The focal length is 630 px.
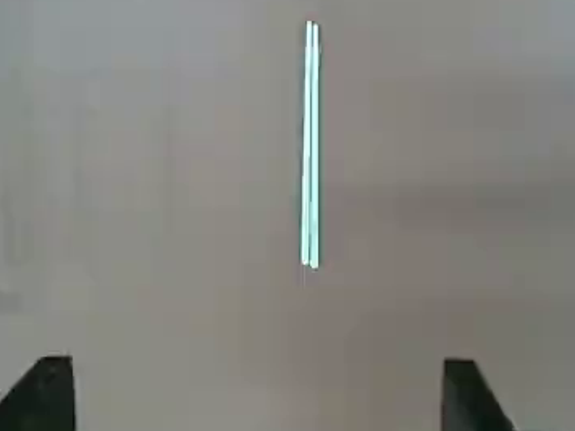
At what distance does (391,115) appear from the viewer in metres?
0.572

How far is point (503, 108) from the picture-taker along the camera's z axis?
567 millimetres

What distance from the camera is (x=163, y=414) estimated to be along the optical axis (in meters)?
0.655

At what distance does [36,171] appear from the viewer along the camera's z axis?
1.957 feet

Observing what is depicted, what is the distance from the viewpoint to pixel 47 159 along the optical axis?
0.593 meters

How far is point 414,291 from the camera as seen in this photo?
0.613 m

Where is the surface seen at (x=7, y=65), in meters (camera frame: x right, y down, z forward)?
(-0.260, -0.139, 0.572)

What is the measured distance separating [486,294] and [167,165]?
33.1 cm

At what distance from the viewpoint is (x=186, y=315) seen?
62.7 cm

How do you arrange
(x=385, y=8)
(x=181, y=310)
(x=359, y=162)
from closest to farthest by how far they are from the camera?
(x=385, y=8), (x=359, y=162), (x=181, y=310)

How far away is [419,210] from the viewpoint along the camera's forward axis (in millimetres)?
593

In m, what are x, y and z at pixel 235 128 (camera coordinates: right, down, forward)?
(-0.049, -0.082, 0.580)

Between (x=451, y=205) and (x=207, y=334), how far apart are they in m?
0.269

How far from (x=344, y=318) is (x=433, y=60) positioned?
26.1 centimetres

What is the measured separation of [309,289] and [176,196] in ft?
0.512

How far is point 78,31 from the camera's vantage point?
563 mm

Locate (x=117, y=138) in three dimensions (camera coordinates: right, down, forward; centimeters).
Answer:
(-16.0, -7.3, 58.6)

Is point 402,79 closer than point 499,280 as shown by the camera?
Yes

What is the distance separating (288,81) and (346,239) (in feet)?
0.524

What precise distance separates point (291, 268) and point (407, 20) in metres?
0.257

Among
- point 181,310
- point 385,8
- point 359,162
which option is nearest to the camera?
point 385,8

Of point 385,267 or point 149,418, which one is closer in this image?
point 385,267

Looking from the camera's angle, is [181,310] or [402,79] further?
[181,310]
